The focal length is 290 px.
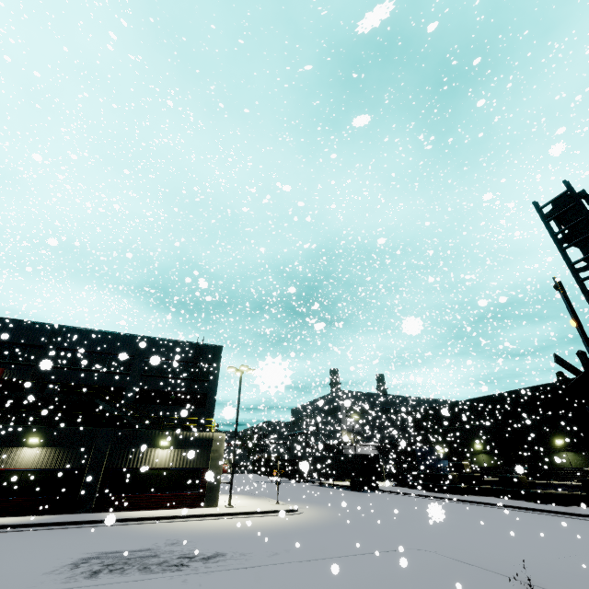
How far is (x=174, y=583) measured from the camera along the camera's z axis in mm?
7820

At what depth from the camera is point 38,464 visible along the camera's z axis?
1908 centimetres

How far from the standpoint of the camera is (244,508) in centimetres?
2064

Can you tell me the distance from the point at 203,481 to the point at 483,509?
69.6 feet

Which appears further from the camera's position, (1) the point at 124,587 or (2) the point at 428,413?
(2) the point at 428,413

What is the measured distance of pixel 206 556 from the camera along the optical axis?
1103 cm

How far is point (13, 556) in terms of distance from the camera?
434 inches

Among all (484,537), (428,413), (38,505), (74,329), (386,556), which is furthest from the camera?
(428,413)

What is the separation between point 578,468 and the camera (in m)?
22.8

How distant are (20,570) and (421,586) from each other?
1242cm

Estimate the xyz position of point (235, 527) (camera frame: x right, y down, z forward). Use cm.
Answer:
(-320, 1259, 1589)

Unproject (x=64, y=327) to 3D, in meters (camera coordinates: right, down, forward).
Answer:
(-23.46, 3.34, 30.09)

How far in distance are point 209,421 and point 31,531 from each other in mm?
16597

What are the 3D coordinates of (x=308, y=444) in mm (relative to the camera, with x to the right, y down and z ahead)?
(2938, 30992, 60656)

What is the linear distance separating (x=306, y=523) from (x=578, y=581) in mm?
12337

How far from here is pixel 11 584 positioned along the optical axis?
843 centimetres

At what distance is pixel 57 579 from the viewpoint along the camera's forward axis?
8.84 m

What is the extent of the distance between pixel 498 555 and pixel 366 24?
54.4 feet

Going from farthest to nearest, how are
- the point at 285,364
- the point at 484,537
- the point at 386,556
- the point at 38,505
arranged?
the point at 38,505 > the point at 484,537 > the point at 386,556 > the point at 285,364

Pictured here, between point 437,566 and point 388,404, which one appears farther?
point 388,404

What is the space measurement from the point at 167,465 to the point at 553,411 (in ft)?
131

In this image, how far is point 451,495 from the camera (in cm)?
2892

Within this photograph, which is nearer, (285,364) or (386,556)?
(285,364)
